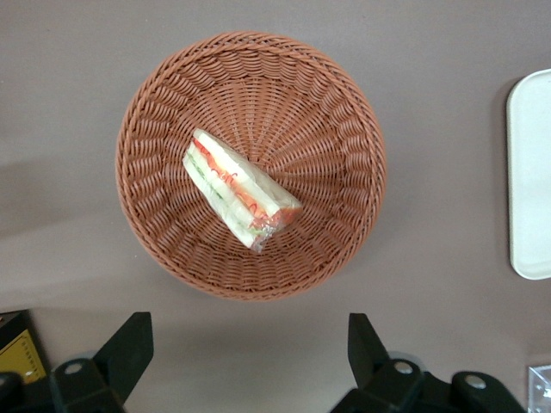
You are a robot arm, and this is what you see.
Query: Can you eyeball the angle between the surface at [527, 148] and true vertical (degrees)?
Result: 90 degrees
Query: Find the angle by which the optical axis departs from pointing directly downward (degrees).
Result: 14 degrees
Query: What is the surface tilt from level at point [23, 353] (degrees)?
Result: 87 degrees
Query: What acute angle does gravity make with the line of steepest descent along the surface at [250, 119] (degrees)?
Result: 88 degrees
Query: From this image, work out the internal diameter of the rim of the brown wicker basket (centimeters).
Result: 27 cm
